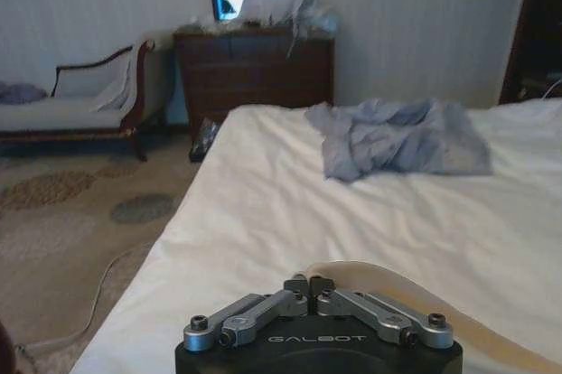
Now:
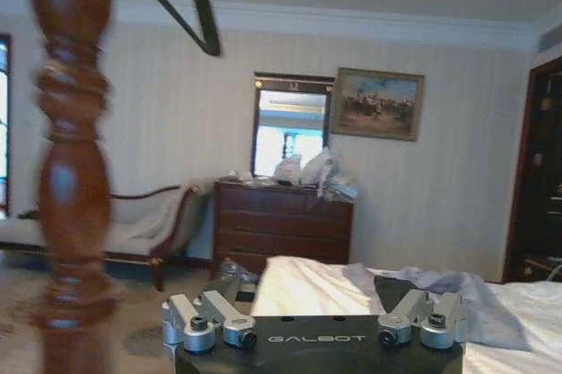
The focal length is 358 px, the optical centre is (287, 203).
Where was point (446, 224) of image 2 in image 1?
[441, 51]
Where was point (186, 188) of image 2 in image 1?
[139, 44]
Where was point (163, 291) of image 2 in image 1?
[148, 161]
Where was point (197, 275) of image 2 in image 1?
[179, 142]
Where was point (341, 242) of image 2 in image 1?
[324, 86]
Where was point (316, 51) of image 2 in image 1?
out of view
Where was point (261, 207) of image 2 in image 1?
[230, 56]
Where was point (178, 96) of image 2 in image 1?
out of view
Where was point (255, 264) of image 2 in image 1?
hidden
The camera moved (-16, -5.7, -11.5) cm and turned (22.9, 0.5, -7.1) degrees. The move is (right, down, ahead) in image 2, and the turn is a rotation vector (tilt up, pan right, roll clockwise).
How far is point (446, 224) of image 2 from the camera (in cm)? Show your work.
Match in image 1: (441, 51)
Lens distortion: small
With the camera's turn undone = (441, 51) rotated by (-22.9, -0.5, 7.1) degrees = (434, 220)
Disparity in x = 434 − 446 = -12 px
Pixels from centre = 434 − 287 = 147 px
Depth = (focal length × move right − pixels from centre × move ahead) / disparity = (358 × (-16) − 147 × (-11.5)) / (-12) = (-5728 − (-1690.5)) / (-12) = -4037.5 / (-12) = 336.5 cm
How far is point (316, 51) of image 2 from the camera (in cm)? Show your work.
Match in image 1: out of view, so can't triangulate
Depth by eye ≈ 330.1 cm
